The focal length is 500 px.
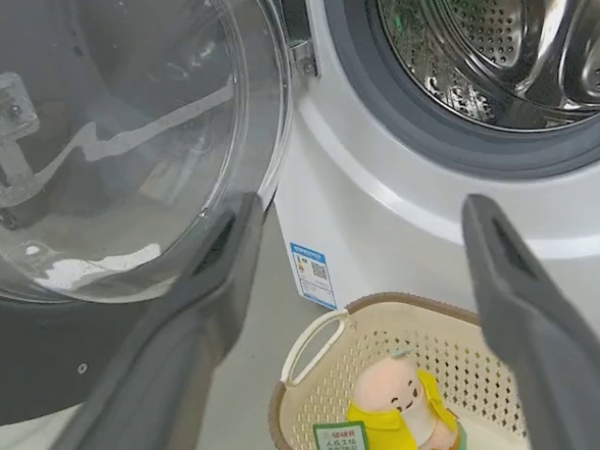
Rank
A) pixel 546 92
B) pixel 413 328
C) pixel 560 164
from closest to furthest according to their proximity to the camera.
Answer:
pixel 560 164 → pixel 413 328 → pixel 546 92

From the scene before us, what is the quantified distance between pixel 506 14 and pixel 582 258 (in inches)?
17.88

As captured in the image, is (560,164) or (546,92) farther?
(546,92)

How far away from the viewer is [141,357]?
0.075 metres

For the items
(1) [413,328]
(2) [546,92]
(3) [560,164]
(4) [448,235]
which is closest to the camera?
(3) [560,164]

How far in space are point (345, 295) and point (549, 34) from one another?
50.8cm

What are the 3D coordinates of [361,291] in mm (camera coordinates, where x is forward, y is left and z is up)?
(709, -86, -92)

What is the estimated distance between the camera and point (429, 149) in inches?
20.83

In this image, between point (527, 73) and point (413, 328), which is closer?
point (413, 328)

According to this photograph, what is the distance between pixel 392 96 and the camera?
0.545m

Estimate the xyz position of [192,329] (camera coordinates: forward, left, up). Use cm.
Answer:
(8.0, 1.6, -1.6)

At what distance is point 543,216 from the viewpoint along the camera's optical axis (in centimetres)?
47.4

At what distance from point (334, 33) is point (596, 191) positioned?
0.307 metres

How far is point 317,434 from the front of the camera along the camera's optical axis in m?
0.508

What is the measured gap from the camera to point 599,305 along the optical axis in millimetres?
466

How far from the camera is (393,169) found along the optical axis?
0.574m

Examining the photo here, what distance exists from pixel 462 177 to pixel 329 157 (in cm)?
16.8

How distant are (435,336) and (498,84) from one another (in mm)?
438

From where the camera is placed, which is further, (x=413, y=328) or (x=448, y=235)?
(x=413, y=328)

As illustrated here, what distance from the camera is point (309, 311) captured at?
84.5 centimetres

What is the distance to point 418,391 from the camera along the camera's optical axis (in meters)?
0.528

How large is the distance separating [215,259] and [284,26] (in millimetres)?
478

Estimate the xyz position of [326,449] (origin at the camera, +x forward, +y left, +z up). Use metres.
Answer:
(0.509, -0.026, -0.219)
